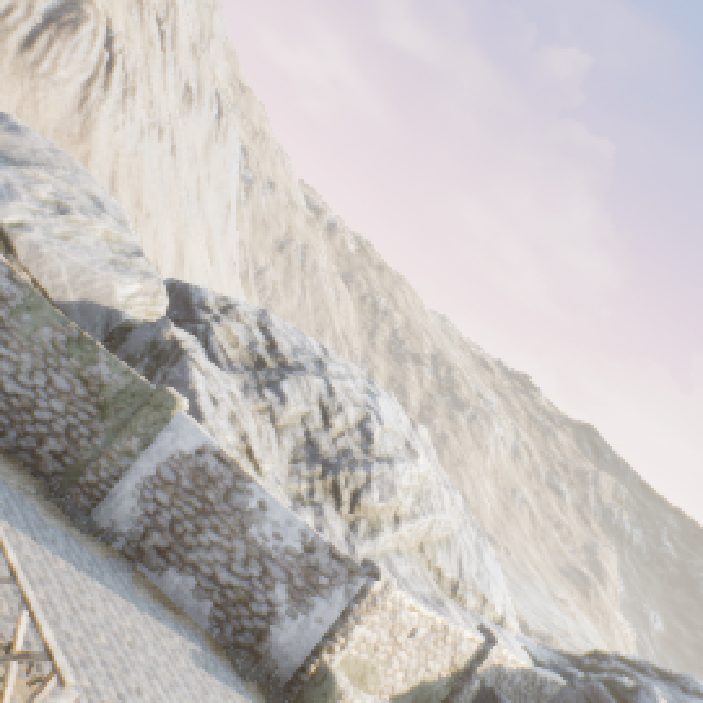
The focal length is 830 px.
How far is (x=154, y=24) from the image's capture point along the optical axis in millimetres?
63086

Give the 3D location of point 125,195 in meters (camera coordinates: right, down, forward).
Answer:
(-13.45, -9.69, 50.91)

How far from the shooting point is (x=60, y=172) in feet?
89.3

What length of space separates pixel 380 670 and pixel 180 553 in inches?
213

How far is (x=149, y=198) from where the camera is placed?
54747mm

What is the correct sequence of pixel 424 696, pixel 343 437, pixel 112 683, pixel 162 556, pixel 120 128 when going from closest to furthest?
pixel 112 683
pixel 162 556
pixel 424 696
pixel 343 437
pixel 120 128

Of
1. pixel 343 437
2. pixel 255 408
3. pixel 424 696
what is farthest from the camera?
pixel 343 437

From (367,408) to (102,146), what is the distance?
27685mm

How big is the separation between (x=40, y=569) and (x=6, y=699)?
16.4ft

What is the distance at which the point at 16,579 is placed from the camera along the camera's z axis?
11292 mm

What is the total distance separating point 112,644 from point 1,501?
12.5 feet

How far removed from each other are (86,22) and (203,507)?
39.8m

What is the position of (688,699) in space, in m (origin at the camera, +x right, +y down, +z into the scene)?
(12.06, 12.14, 29.80)

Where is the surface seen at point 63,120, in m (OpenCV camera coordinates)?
(-15.71, -12.99, 46.33)

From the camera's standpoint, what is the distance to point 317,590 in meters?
18.2

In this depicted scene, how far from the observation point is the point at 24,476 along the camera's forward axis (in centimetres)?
1872

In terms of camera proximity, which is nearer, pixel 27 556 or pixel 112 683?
pixel 112 683

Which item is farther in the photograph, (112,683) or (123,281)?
(123,281)

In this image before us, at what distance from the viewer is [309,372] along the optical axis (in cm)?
2990

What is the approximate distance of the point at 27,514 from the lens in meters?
17.0

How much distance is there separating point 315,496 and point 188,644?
8302mm

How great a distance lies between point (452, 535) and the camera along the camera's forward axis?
3186cm
